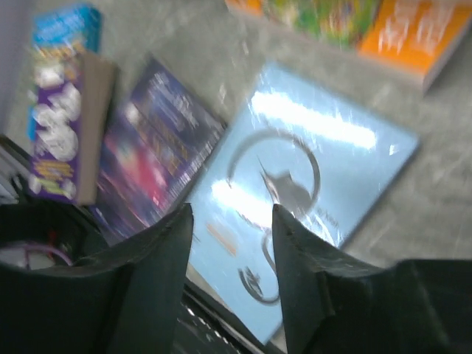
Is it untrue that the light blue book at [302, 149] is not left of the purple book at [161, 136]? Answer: No
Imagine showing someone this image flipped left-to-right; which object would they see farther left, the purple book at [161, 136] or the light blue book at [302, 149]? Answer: The light blue book
